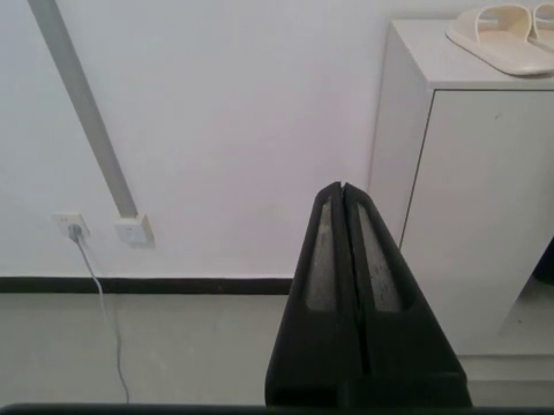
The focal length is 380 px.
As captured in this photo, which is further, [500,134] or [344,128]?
[344,128]

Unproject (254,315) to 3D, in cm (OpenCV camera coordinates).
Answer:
(-6.8, 33.8, 118.7)

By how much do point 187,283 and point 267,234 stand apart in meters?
0.329

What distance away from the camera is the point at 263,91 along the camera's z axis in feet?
2.638

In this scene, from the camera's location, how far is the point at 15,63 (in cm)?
81.2

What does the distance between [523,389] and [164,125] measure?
46.04 inches

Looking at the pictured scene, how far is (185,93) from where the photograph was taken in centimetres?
82.1

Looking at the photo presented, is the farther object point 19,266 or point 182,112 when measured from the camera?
point 19,266

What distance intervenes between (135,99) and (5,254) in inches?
28.23

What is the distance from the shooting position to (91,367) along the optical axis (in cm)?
111.5

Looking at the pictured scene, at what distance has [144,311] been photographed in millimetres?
1223

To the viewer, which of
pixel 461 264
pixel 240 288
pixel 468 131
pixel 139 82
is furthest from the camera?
pixel 240 288

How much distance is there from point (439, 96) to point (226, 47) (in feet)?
1.487

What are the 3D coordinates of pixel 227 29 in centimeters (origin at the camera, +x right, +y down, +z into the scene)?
(-9.2, -33.9, 73.3)

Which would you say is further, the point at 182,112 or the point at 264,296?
the point at 264,296

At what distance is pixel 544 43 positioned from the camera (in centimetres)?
50.6

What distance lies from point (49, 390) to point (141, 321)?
281mm

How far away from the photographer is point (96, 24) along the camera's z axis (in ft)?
2.456

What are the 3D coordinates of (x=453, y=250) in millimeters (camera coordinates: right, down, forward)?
(314, 77, 647)

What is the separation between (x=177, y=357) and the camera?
1.112 meters

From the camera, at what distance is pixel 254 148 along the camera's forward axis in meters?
0.894

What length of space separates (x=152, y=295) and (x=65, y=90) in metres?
0.683

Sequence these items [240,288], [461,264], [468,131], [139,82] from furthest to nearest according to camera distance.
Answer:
[240,288] > [139,82] > [461,264] > [468,131]
